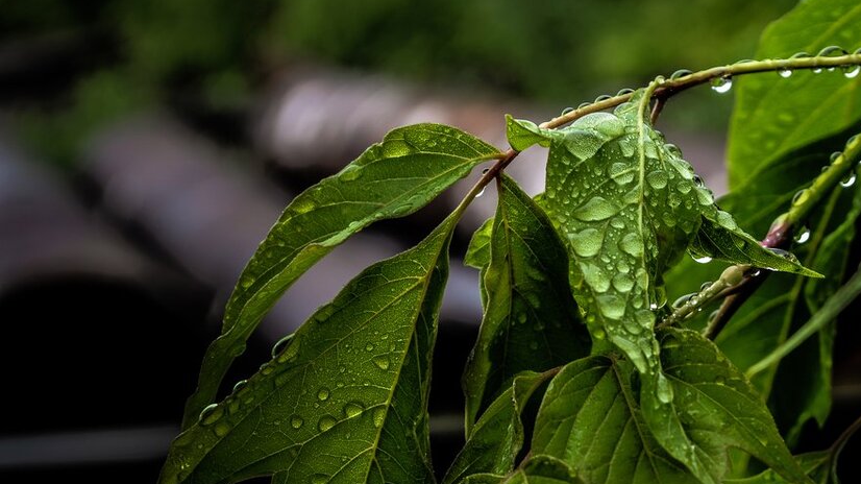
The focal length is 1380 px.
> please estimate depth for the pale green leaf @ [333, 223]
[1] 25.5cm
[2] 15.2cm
[1]
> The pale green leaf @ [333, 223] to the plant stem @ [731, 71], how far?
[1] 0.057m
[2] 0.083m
[2]
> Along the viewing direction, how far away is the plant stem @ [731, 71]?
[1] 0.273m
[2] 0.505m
[1]
